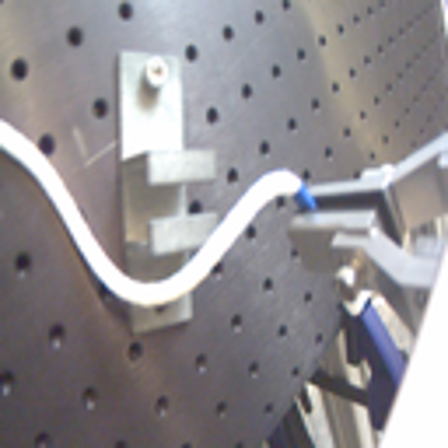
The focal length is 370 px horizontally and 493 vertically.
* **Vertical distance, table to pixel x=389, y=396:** 3.2 cm
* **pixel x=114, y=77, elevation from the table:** 0.0 cm
